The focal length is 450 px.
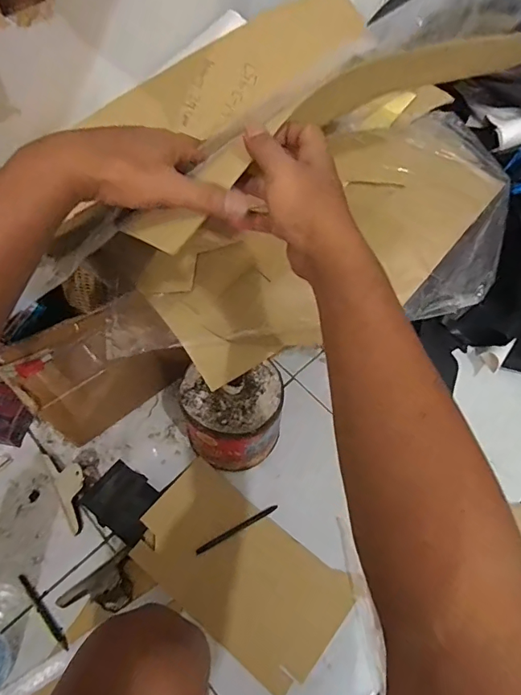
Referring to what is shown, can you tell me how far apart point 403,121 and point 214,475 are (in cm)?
62.4

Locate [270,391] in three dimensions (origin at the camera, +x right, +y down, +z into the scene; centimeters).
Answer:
(1.4, 6.2, 64.6)

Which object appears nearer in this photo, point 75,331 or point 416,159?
point 75,331

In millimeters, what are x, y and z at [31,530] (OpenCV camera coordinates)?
(-352, 282, 698)

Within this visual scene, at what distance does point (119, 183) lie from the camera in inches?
12.38

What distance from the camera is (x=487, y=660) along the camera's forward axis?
0.582 ft

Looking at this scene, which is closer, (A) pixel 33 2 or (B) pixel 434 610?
(B) pixel 434 610

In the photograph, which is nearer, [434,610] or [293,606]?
[434,610]

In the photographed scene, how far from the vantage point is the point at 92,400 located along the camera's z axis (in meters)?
0.686

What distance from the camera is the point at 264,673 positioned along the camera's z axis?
602mm

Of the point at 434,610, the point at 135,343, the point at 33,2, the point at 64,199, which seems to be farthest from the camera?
the point at 33,2

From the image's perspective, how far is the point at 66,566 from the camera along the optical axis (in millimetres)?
669

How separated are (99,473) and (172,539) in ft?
0.548

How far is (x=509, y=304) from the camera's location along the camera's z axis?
783 mm

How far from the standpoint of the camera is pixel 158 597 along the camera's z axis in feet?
2.116

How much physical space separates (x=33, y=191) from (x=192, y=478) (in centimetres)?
51.7

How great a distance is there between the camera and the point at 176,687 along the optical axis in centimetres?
30.5

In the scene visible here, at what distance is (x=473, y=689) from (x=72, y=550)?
644 mm

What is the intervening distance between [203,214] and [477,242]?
1.610 feet

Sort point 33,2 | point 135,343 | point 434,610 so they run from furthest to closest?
point 33,2 → point 135,343 → point 434,610

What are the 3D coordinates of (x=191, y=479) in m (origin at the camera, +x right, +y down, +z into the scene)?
(-0.107, 0.205, 0.706)

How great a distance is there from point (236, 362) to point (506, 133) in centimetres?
73.1

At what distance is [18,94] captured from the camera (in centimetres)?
62.8
